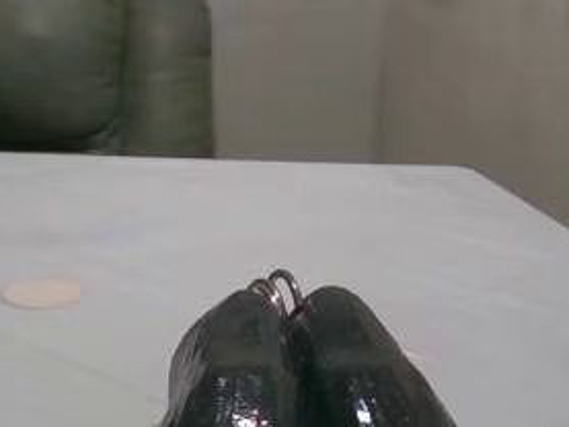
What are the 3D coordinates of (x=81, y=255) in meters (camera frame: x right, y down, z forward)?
(-0.128, 0.026, 0.514)

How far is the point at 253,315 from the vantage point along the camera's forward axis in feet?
0.292

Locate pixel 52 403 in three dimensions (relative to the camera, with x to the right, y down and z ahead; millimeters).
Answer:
(-94, 77, 327)

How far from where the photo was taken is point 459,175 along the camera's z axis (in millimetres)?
791

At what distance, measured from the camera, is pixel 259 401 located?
6.9 cm

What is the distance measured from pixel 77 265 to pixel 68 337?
10.8cm

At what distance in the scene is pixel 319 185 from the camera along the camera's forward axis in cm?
78.1

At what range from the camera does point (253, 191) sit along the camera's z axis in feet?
2.549

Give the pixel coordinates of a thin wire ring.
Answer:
(278, 286)

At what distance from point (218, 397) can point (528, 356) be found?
0.358 metres

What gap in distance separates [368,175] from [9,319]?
0.442m

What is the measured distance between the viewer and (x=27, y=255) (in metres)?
0.509

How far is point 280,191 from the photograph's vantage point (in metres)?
0.777

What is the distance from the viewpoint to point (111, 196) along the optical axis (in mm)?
749
